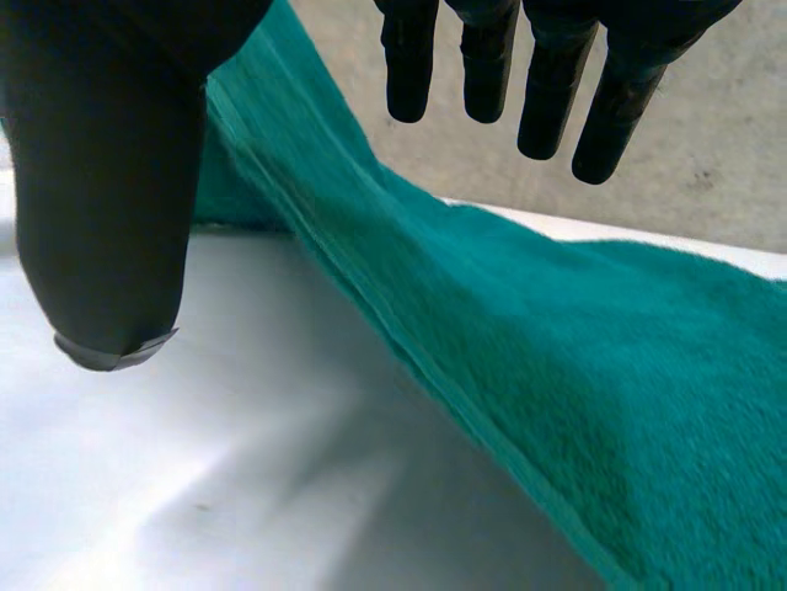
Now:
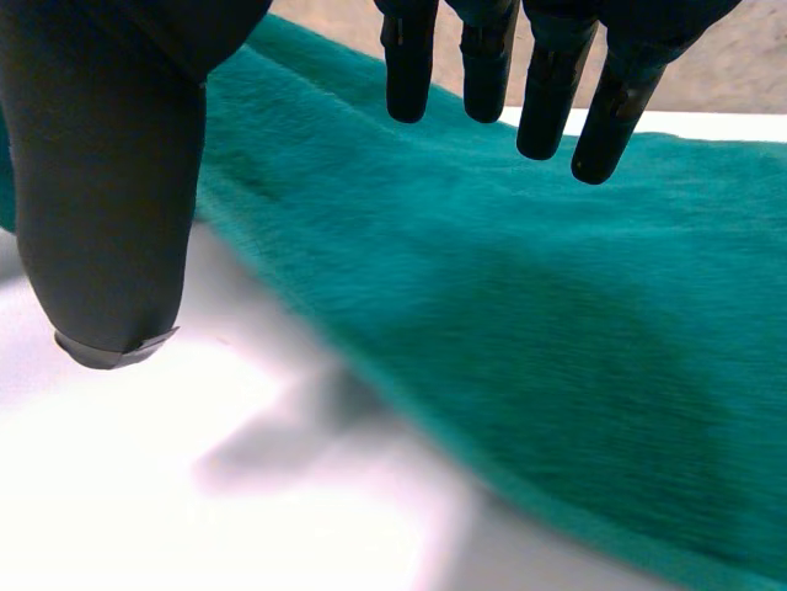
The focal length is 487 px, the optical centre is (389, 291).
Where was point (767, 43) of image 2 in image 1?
[688, 179]
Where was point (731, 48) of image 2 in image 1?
[658, 178]
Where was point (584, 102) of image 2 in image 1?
[529, 207]
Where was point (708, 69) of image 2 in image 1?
[640, 193]
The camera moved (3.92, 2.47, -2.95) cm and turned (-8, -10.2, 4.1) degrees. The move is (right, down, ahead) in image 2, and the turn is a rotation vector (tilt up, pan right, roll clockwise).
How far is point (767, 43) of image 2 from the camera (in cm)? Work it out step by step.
In image 1: (688, 179)
Lens distortion: small
Without the rotation = (688, 179) rotated by (8, 10.2, -4.1) degrees = (830, 53)
Disparity in x = 830 − 767 = 63 px
Pixels from centre = 830 − 389 = 441 px
Depth = (focal length × move right − pixels from centre × move ahead) / disparity = (487 × 3.92 − 441 × (-2.95)) / 63 = (1909.04 − (-1300.95)) / 63 = 3209.99 / 63 = 51.0 cm
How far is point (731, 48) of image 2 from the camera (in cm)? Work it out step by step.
In image 1: (658, 178)
Lens distortion: small
Without the rotation = (658, 178) rotated by (8, 10.2, -4.1) degrees = (790, 57)
Disparity in x = 790 − 731 = 59 px
Pixels from centre = 790 − 389 = 401 px
Depth = (focal length × move right − pixels from centre × move ahead) / disparity = (487 × 3.92 − 401 × (-2.95)) / 59 = (1909.04 − (-1182.95)) / 59 = 3091.99 / 59 = 52.4 cm
